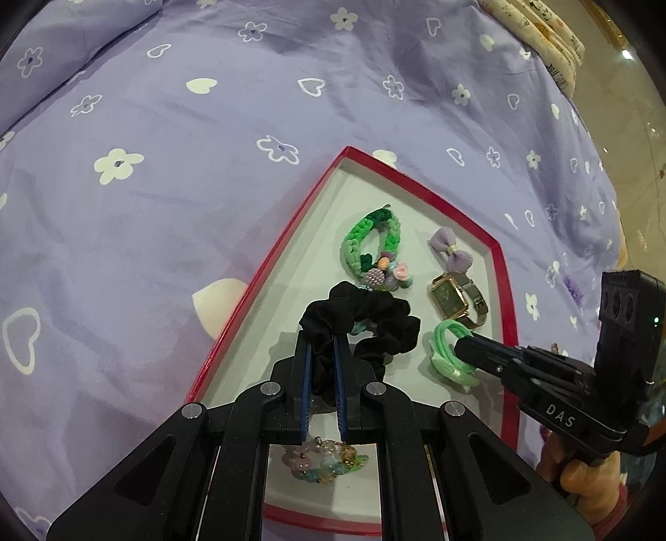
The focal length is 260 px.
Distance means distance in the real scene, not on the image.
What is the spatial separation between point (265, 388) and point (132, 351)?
3.15 inches

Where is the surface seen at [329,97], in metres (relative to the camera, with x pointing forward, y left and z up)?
(0.278, -0.011, 0.230)

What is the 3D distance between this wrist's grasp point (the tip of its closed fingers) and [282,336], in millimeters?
24

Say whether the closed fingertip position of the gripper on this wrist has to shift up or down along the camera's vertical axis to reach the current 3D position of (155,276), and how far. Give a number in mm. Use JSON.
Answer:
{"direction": "up", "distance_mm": 33}

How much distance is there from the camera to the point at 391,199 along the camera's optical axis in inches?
9.94

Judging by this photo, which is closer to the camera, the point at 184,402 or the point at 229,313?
the point at 184,402

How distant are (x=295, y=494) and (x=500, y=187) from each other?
0.510 meters

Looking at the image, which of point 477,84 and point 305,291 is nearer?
point 305,291

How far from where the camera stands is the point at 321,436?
0.384ft

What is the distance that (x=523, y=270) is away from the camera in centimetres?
29.4

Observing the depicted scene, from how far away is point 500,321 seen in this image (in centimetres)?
20.3

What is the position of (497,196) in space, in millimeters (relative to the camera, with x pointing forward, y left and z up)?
(349, -301, 133)

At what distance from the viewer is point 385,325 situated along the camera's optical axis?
13.5 cm

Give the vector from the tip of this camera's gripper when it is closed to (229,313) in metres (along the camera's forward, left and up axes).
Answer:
(0.003, 0.049, 0.013)

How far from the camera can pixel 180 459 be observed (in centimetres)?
4.5

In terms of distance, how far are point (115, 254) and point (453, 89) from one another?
512 millimetres

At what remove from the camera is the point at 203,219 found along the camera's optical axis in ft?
0.503

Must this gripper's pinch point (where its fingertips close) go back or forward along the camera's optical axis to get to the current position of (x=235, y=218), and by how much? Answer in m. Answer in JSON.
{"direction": "forward", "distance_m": 0.033}

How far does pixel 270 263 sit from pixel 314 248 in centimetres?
5.0

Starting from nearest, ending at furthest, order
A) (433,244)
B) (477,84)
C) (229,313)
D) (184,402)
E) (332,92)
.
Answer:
(184,402) < (229,313) < (433,244) < (332,92) < (477,84)

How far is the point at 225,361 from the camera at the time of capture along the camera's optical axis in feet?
0.396

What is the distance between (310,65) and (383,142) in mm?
157

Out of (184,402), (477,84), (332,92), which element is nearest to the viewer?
(184,402)

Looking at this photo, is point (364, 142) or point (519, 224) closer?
point (364, 142)

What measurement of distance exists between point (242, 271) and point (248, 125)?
0.158 metres

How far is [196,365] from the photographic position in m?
0.113

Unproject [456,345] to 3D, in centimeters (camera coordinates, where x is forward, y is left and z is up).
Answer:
(16.5, -9.9, -5.2)
